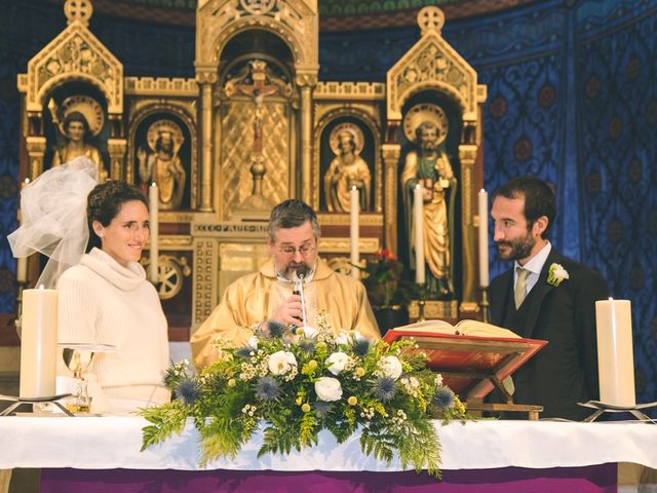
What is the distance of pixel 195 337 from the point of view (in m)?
3.54

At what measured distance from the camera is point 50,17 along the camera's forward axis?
29.3 feet

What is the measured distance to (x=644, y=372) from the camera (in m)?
7.73

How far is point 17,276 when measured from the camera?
18.0 ft

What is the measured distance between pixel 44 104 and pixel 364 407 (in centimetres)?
450

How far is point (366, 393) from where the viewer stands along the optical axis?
96.7 inches

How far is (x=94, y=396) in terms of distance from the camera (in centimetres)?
313

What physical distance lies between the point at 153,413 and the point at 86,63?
14.2ft

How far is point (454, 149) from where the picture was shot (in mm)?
6746

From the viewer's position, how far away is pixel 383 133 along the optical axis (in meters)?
6.60

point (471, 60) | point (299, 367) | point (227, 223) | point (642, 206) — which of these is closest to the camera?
point (299, 367)

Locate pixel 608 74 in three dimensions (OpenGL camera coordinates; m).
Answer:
(2.36, 1.45, -8.32)

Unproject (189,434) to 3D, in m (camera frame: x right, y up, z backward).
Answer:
(-0.35, -0.47, -2.46)

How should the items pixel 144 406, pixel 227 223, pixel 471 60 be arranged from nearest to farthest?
pixel 144 406 < pixel 227 223 < pixel 471 60

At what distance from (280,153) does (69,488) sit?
4352mm

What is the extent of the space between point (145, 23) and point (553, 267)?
22.7 ft

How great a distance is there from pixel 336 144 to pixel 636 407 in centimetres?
428

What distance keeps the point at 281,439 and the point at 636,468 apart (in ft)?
3.72

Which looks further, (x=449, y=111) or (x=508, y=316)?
(x=449, y=111)

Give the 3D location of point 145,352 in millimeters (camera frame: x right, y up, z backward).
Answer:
(-641, -372, -3445)

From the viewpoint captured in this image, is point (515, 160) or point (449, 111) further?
point (515, 160)

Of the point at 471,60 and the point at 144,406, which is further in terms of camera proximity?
the point at 471,60

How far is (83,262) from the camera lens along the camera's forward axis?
3.45 m
